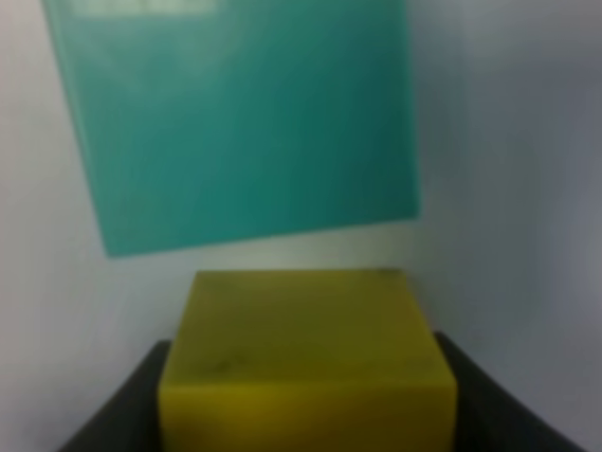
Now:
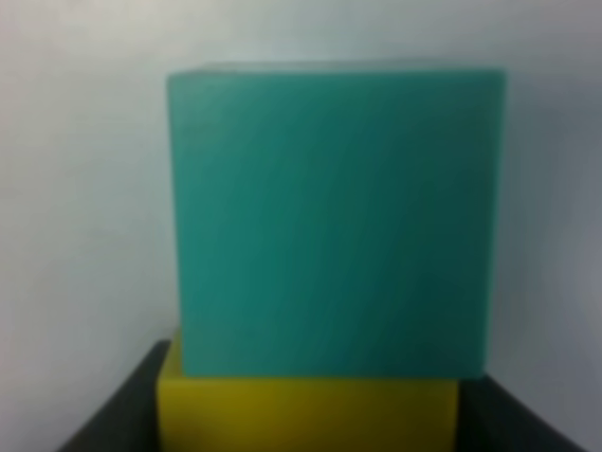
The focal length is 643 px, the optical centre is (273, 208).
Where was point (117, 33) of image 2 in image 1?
out of view
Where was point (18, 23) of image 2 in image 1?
out of view
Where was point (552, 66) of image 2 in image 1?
out of view
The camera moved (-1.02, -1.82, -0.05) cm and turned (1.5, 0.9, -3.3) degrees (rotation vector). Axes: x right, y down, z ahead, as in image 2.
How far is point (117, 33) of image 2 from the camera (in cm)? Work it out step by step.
In image 1: out of view, so can't triangulate
Depth by eye ≈ 11.8 cm
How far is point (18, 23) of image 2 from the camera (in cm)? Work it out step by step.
In image 1: out of view, so can't triangulate
Depth by eye ≈ 11.7 cm
